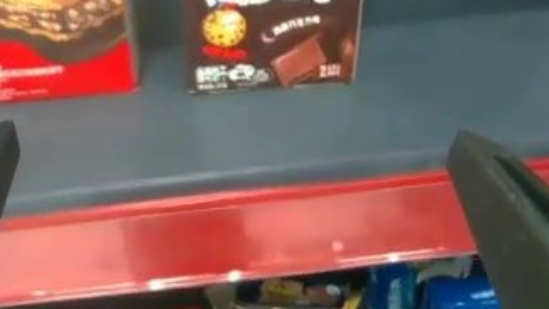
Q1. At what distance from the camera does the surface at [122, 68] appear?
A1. The surface at [122, 68] is at a depth of 0.30 metres.

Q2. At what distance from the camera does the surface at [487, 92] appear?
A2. The surface at [487, 92] is at a depth of 0.32 metres.

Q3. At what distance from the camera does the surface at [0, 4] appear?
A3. The surface at [0, 4] is at a depth of 0.27 metres.

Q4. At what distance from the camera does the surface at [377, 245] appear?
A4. The surface at [377, 245] is at a depth of 0.27 metres.

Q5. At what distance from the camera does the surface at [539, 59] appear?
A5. The surface at [539, 59] is at a depth of 0.34 metres.

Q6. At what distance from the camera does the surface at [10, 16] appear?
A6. The surface at [10, 16] is at a depth of 0.27 metres.

